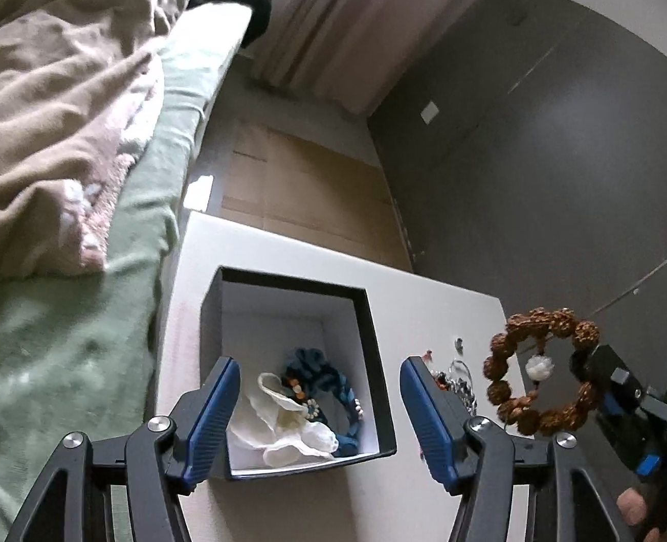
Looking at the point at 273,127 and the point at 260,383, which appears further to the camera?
the point at 273,127

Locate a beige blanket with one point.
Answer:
(35, 139)

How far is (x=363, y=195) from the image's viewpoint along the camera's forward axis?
1223 millimetres

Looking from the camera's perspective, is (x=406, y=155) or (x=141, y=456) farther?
(x=406, y=155)

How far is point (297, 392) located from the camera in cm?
19.7

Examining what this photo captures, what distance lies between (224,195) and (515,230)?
84.7cm

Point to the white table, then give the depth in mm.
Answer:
(439, 303), 360 mm

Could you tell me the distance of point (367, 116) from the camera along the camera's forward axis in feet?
5.227

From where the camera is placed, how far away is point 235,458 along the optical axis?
16.1cm

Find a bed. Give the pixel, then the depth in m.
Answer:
(60,283), 0.157 m

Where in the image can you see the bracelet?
(541, 375)

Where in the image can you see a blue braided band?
(321, 375)

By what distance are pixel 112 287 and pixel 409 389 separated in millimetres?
203

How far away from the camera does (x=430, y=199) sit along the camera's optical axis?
1.120 metres

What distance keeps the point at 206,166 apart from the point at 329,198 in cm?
43.8

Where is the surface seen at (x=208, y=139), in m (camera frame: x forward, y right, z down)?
(0.952, -0.420, -0.453)

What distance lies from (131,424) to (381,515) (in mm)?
195

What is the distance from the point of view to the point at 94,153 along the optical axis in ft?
0.633

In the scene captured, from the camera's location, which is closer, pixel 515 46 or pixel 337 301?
pixel 337 301

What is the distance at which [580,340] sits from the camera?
0.142 meters

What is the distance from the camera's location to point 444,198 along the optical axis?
1.057 m

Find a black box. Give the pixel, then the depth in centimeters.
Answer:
(370, 334), 20.7 centimeters

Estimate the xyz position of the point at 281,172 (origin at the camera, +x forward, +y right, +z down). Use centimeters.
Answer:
(104.8, -17.8, -34.3)
